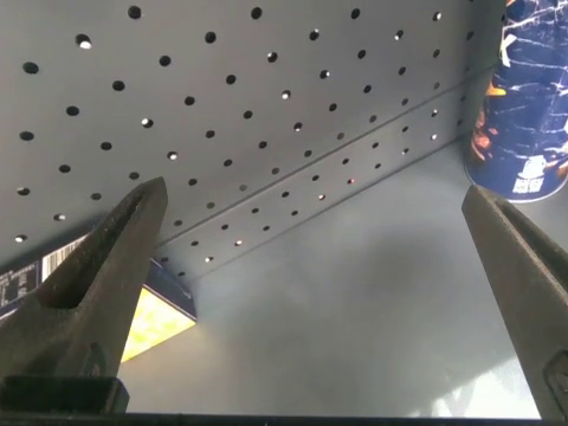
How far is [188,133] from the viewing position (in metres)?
0.213

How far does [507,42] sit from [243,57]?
5.07 inches

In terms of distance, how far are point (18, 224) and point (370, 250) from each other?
21.8 centimetres

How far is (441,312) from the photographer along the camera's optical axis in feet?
0.800

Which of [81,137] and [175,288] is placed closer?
[81,137]

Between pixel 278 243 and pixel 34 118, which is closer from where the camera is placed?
pixel 34 118

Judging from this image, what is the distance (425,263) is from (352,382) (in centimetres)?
9.4

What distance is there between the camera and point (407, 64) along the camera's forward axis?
24.3 cm

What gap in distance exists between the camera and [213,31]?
181 millimetres

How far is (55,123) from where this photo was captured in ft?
0.586

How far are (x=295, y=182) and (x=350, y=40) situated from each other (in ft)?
0.324

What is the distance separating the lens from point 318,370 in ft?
0.794

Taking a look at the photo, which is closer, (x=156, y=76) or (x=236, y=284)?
(x=156, y=76)

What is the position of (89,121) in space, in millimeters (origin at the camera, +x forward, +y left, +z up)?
(185, 92, 43)

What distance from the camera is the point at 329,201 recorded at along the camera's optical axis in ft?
0.995

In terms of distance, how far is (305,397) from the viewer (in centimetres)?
23.5

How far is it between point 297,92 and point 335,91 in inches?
1.02

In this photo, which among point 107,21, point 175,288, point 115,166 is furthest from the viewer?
point 175,288

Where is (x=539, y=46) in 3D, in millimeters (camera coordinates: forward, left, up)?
(180, -118, 77)

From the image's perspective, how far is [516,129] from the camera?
221 mm

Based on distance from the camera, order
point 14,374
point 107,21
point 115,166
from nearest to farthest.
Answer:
point 14,374 → point 107,21 → point 115,166

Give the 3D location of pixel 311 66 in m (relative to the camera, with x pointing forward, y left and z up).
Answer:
(0.217, -0.016, 0.081)

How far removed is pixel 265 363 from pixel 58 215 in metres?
0.153
